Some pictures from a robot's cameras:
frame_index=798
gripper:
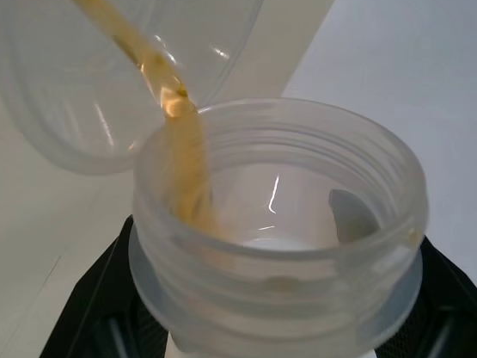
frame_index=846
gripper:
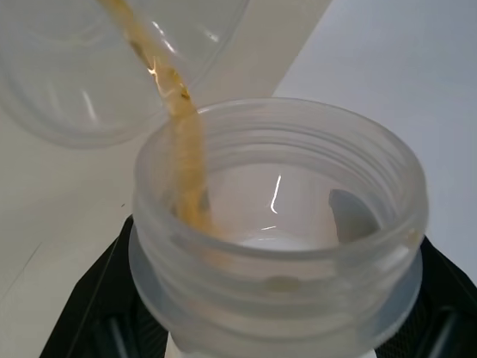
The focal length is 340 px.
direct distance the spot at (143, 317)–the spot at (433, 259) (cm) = 6.2
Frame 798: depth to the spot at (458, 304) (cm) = 6.4
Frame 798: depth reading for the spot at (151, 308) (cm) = 6.7
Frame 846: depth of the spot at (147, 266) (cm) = 6.8
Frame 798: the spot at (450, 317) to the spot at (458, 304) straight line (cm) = 0.3
